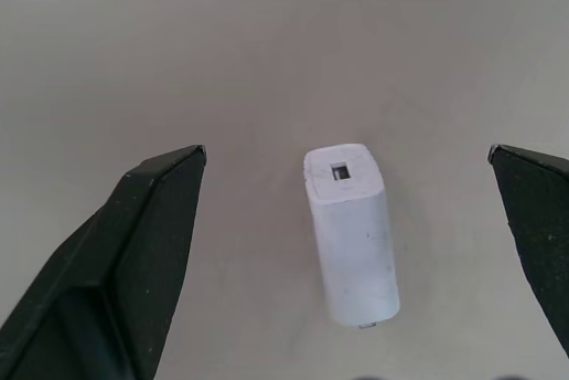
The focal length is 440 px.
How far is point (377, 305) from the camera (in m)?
0.132
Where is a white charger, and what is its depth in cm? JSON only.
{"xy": [352, 236], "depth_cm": 12.5}
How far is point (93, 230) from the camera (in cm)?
6.5
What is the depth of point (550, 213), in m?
0.080
